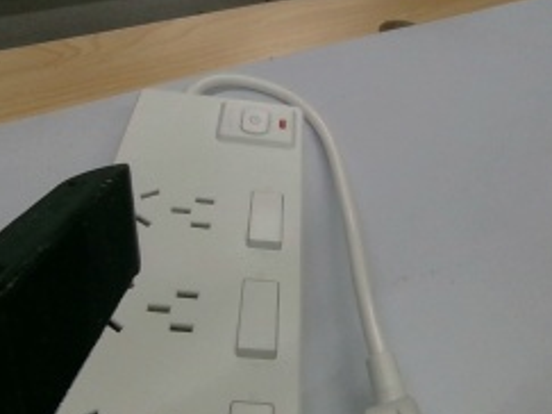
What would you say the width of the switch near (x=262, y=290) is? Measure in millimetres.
Approx. 13 mm.
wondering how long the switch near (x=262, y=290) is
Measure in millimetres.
Approx. 28 mm.
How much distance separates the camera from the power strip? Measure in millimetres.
Approx. 162 mm.
